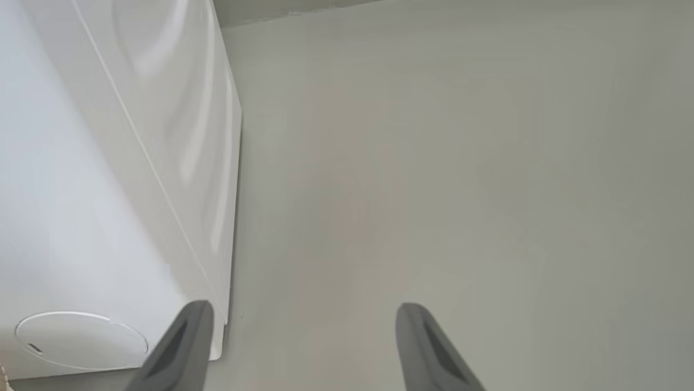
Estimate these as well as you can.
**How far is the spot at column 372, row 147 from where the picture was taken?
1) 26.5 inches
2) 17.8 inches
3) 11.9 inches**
1

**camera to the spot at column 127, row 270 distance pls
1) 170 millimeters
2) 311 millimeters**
2

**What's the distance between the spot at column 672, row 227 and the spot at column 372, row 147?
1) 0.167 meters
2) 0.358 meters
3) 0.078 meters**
2

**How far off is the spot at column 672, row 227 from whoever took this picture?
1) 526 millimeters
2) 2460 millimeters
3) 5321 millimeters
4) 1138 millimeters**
1

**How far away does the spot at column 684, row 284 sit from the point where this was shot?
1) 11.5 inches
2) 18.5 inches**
2

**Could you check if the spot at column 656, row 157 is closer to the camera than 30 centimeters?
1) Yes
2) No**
2

